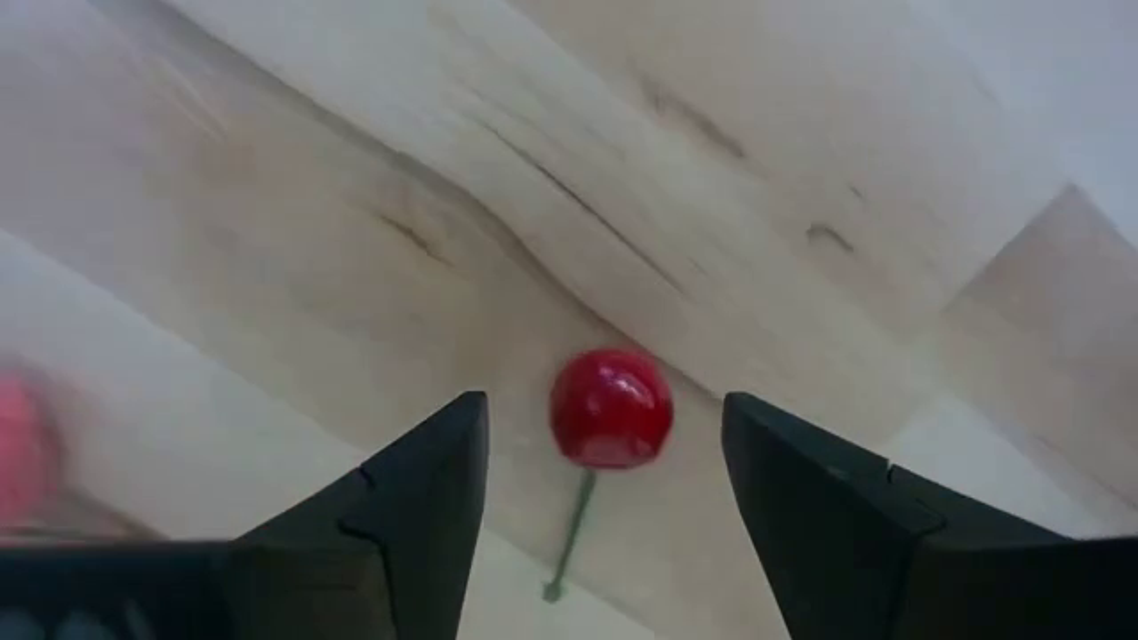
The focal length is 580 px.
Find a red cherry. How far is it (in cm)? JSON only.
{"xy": [609, 408], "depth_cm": 10.7}
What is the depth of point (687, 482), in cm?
13.0
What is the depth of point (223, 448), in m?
0.122
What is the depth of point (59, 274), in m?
0.110
